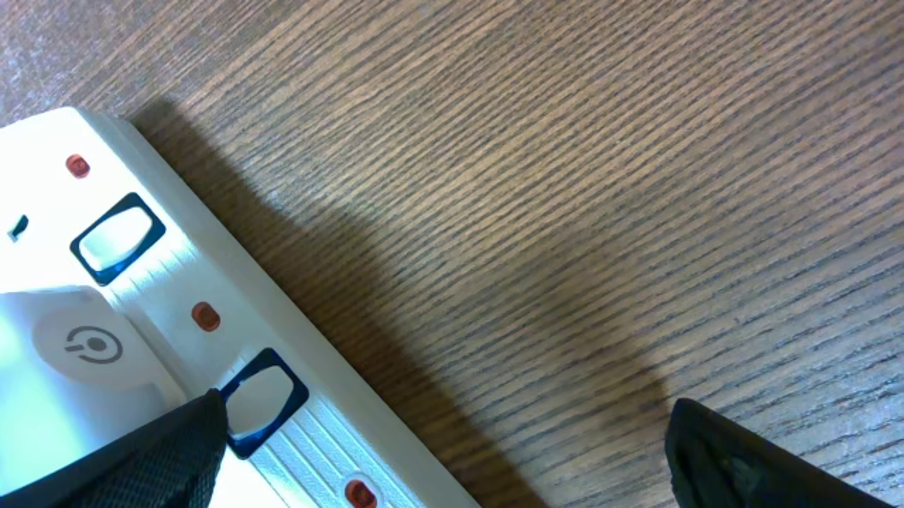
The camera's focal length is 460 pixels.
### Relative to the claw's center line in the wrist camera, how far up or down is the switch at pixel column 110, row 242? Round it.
up 3 cm

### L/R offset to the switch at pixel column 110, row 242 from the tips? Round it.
left 8 cm

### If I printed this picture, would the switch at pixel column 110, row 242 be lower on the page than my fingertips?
no

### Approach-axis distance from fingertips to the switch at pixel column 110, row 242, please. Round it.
3 cm

